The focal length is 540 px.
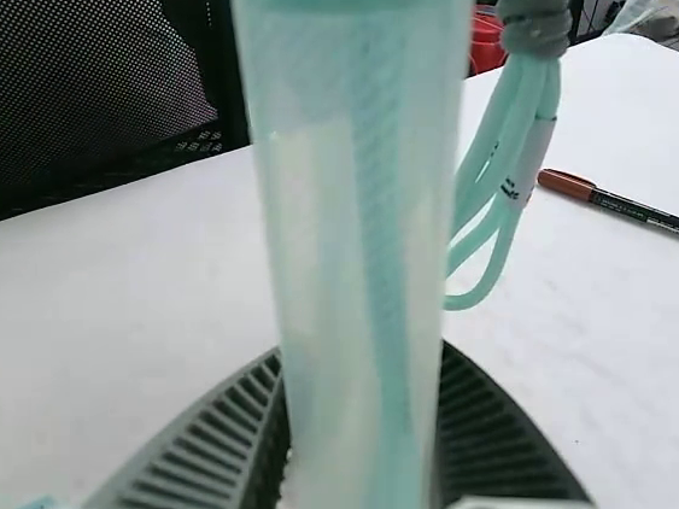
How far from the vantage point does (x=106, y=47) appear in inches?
20.32

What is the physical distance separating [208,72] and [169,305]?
0.354 m

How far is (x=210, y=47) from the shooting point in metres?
0.573

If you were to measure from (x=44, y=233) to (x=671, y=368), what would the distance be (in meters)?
0.398

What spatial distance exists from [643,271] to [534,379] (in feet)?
0.356

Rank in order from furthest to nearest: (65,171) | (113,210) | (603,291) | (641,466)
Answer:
(65,171), (113,210), (603,291), (641,466)

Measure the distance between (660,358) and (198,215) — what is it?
30.0cm

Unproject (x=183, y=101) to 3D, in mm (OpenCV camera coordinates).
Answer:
(-170, -167, 596)

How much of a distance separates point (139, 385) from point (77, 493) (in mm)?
57

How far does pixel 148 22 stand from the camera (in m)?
0.527

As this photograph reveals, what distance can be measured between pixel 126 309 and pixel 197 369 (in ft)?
0.235

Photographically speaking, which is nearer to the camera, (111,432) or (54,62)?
(111,432)

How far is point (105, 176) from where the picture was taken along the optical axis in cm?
58.4

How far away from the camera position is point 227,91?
616 millimetres

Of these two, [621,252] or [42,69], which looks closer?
[621,252]

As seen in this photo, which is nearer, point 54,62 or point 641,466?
point 641,466

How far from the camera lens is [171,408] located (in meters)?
0.267

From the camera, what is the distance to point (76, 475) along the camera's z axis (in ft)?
0.798

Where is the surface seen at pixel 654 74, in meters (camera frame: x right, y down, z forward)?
(0.305, -0.175, 0.525)

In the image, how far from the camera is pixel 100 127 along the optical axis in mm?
553

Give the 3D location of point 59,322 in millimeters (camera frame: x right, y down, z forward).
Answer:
(-163, 40, 320)

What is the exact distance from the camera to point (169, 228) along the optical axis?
1.267 feet

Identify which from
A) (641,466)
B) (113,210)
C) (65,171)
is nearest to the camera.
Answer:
(641,466)
